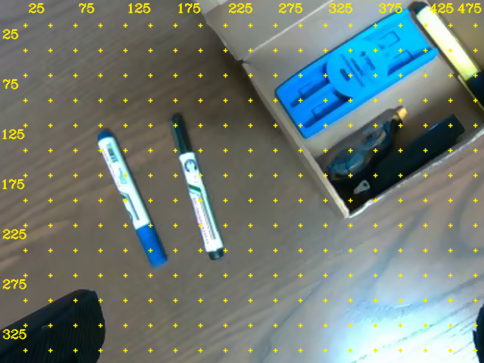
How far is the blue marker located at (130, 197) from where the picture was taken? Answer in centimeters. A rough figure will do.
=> 38
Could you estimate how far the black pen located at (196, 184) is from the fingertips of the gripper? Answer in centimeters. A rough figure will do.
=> 29
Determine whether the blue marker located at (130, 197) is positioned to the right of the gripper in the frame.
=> No
